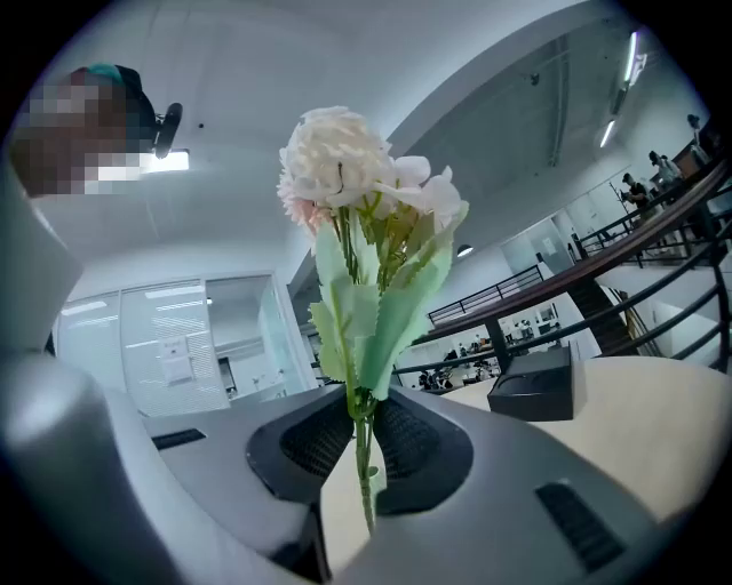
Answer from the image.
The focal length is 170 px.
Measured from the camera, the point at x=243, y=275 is 1.9 m away.
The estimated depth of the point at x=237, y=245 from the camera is 2.0 m.
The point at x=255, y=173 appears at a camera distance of 1.8 m.
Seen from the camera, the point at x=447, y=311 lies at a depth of 5.9 m.
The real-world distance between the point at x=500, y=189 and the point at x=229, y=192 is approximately 5.9 m.
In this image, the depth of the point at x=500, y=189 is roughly 3.5 m.
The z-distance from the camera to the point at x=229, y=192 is 1.9 m.
